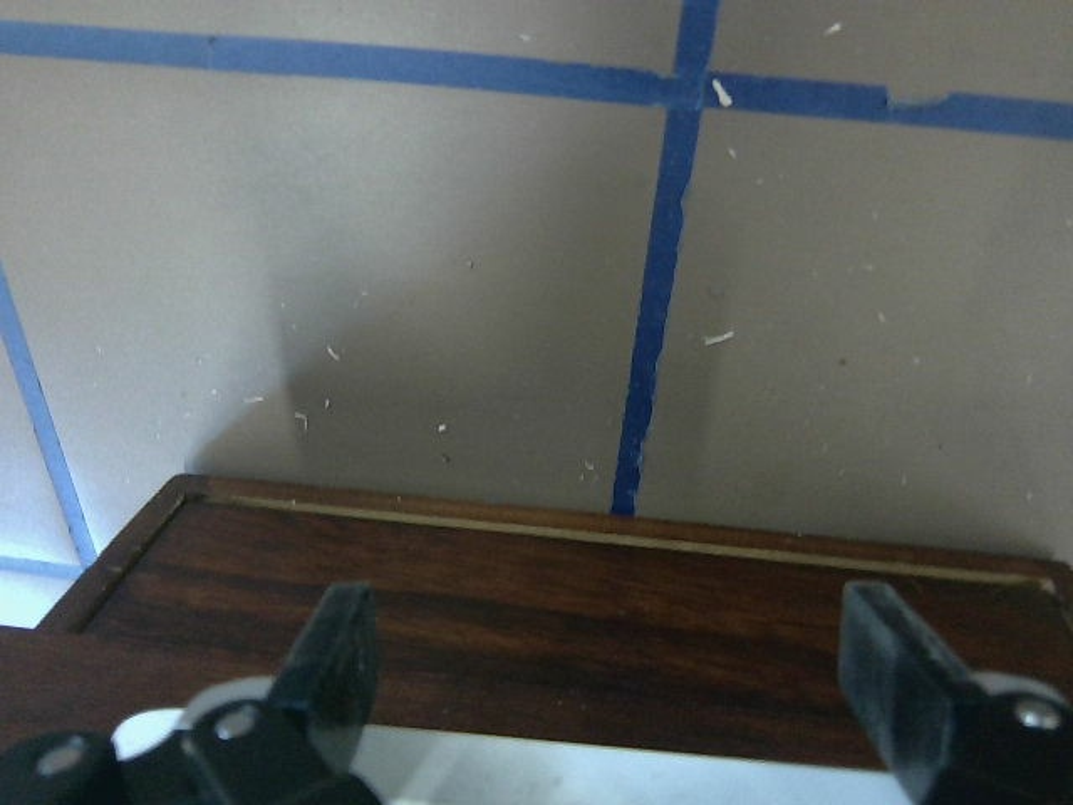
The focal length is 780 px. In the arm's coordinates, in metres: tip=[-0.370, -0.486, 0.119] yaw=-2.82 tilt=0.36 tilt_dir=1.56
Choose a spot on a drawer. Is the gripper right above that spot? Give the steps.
Drawer: pixel (554, 554)
Going straight down, the gripper lands at: (633, 326)
Offset right in the picture ≈ -0.026 m
Offset up in the picture ≈ -0.081 m
Picture right, in the arm's axes = (cos(yaw), sin(yaw)) = (cos(-2.82), sin(-2.82)) = (-0.949, -0.316)
Picture up, in the arm's axes = (-sin(yaw), cos(yaw)) = (0.316, -0.949)
Move = offset right × picture right + offset up × picture up = -0.026 × (-0.949, -0.316) + (-0.081) × (0.316, -0.949) = (-0.001, 0.085) m
New position = tip + move = (-0.370, -0.486) + (-0.001, 0.085) = (-0.371, -0.401) m
Length of the move = √((-0.001)² + 0.085²) = 0.085 m
Lined up (within 0.02 m)? 0.085 ≥ 0.02, so no
